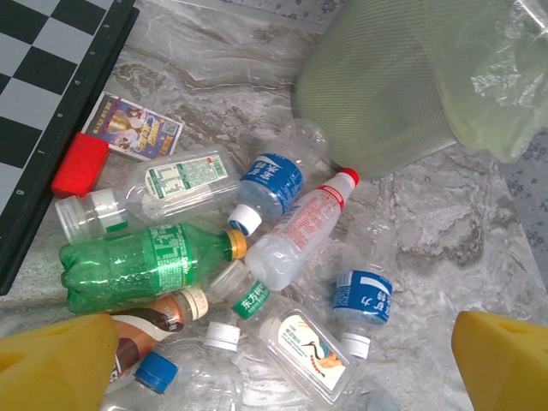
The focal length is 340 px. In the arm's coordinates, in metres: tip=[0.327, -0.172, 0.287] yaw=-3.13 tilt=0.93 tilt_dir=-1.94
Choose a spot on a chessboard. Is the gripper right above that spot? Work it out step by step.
Chessboard: pixel (60, 44)
Spot straight below the gripper: (162, 340)
Offset right in the image ≈ -0.131 m
Offset up in the image ≈ 0.266 m
Image right, in the arm's axes = (cos(yaw), sin(yaw)) = (cos(-3.13), sin(-3.13)) = (-1.000, -0.012)
Image up, in the arm's axes = (-sin(yaw), cos(yaw)) = (0.012, -1.000)
Move = offset right × image right + offset up × image up = -0.131 × (-1.000, -0.012) + 0.266 × (0.012, -1.000) = (0.134, -0.264) m
New position = tip + move = (0.327, -0.172) + (0.134, -0.264) = (0.461, -0.436) m
Length of the move = √(0.134² + (-0.264)²) = 0.296 m
Lined up (within 0.02 m)? 0.296 ≥ 0.02, so no
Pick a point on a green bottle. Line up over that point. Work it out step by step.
Green bottle: pixel (152, 261)
Spot straight below the gripper: (162, 340)
Offset right in the image ≈ -0.018 m
Offset up in the image ≈ 0.062 m
Image right, in the arm's axes = (cos(yaw), sin(yaw)) = (cos(-3.13), sin(-3.13)) = (-1.000, -0.012)
Image up, in the arm's axes = (-sin(yaw), cos(yaw)) = (0.012, -1.000)
Move = offset right × image right + offset up × image up = -0.018 × (-1.000, -0.012) + 0.062 × (0.012, -1.000) = (0.019, -0.062) m
New position = tip + move = (0.327, -0.172) + (0.019, -0.062) = (0.346, -0.234) m
Length of the move = √(0.019² + (-0.062)²) = 0.065 m
Already lined up (within 0.02 m)? 0.065 ≥ 0.02, so no
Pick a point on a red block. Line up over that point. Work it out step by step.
Red block: pixel (82, 164)
Spot straight below the gripper: (162, 340)
Offset right in the image ≈ -0.090 m
Offset up in the image ≈ 0.151 m
Image right, in the arm's axes = (cos(yaw), sin(yaw)) = (cos(-3.13), sin(-3.13)) = (-1.000, -0.012)
Image up, in the arm's axes = (-sin(yaw), cos(yaw)) = (0.012, -1.000)
Move = offset right × image right + offset up × image up = -0.090 × (-1.000, -0.012) + 0.151 × (0.012, -1.000) = (0.092, -0.150) m
New position = tip + move = (0.327, -0.172) + (0.092, -0.150) = (0.419, -0.322) m
Length of the move = √(0.092² + (-0.150)²) = 0.176 m
Already lined up (within 0.02 m)? 0.176 ≥ 0.02, so no
